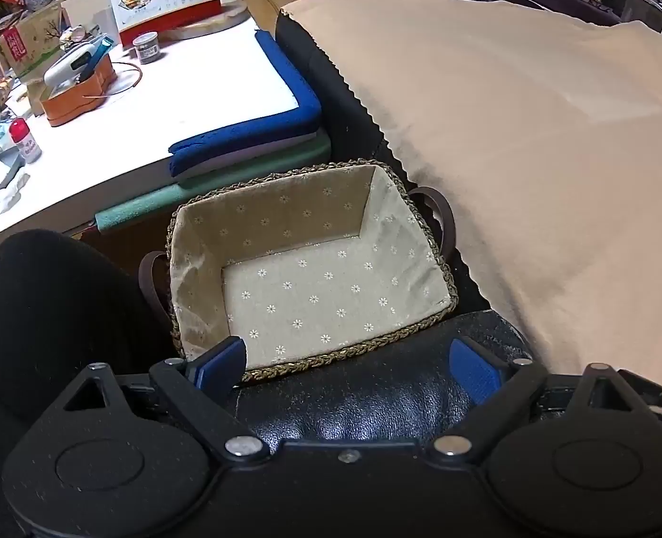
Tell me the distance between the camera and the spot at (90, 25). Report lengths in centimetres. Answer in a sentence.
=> Seen from the camera, the spot at (90, 25) lies at a depth of 67.5 cm.
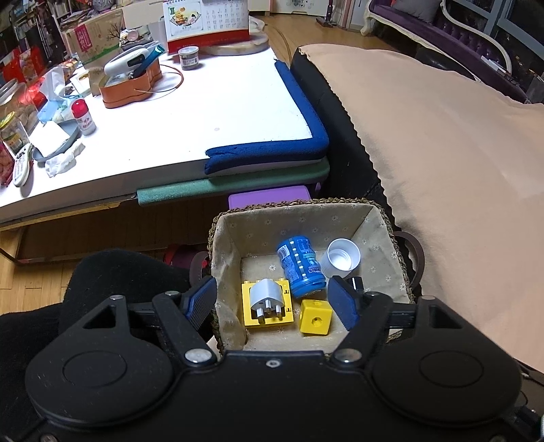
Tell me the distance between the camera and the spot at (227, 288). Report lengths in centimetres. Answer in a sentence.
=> Seen from the camera, the spot at (227, 288) lies at a depth of 29.1 cm.
